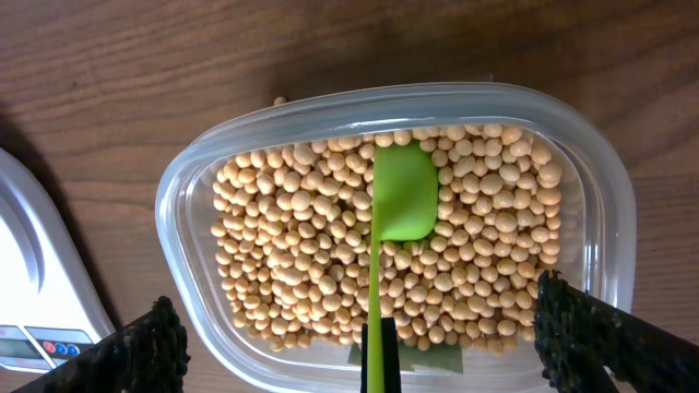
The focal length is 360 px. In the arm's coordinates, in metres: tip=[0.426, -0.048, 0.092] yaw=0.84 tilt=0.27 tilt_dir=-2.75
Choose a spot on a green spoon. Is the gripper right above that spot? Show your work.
Green spoon: pixel (404, 216)
Spot straight below the gripper: (377, 243)
Offset right in the picture ~ 0.009 m
Offset up in the picture ~ 0.014 m
Picture right, in the arm's axes = (cos(yaw), sin(yaw)) = (cos(0.84), sin(0.84)) = (0.667, 0.745)
Picture up, in the arm's axes = (-sin(yaw), cos(yaw)) = (-0.745, 0.667)
Move = offset right * picture right + offset up * picture up = 0.009 * (0.667, 0.745) + 0.014 * (-0.745, 0.667) = (-0.004, 0.016) m
Goal = tip + move = (0.426, -0.048) + (-0.004, 0.016) = (0.422, -0.032) m
Length of the move = sqrt((-0.004)**2 + 0.016**2) = 0.016 m
Lined up (within 0.02 m)? 0.016 < 0.02, so yes
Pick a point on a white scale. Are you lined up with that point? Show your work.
White scale: pixel (55, 320)
Spot straight below the gripper: (377, 243)
Offset right in the picture ~ -0.253 m
Offset up in the picture ~ -0.114 m
Picture right, in the arm's axes = (cos(yaw), sin(yaw)) = (cos(0.84), sin(0.84)) = (0.667, 0.745)
Picture up, in the arm's axes = (-sin(yaw), cos(yaw)) = (-0.745, 0.667)
Move = offset right * picture right + offset up * picture up = -0.253 * (0.667, 0.745) + (-0.114) * (-0.745, 0.667) = (-0.084, -0.265) m
Goal = tip + move = (0.426, -0.048) + (-0.084, -0.265) = (0.342, -0.313) m
Length of the move = sqrt((-0.084)**2 + (-0.265)**2) = 0.278 m
Lined up (within 0.02 m)? 0.278 >= 0.02, so no
